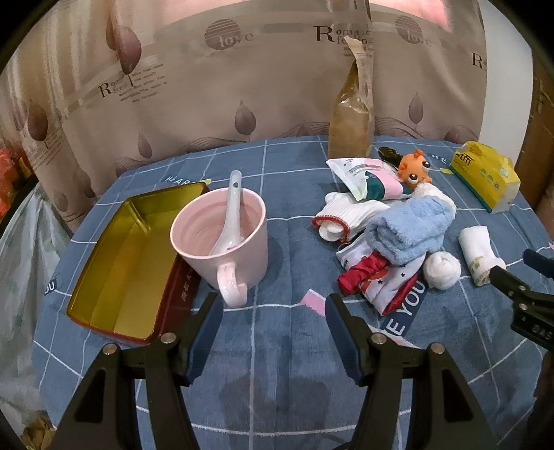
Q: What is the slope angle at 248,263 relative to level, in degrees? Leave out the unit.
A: 84
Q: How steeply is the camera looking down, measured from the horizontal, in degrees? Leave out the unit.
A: 44
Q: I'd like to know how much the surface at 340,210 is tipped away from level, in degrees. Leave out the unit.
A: 21
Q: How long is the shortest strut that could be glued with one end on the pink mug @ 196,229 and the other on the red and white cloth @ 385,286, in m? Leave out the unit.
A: 0.069
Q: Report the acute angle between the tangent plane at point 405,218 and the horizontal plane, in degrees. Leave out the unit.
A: 8
